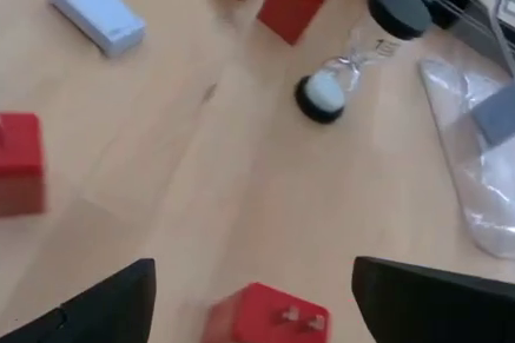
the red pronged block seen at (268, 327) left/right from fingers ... 1 cm to the right
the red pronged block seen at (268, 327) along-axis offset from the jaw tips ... 5 cm
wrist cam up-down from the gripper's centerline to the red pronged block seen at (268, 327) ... 5 cm down
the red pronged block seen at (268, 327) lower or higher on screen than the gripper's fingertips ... lower
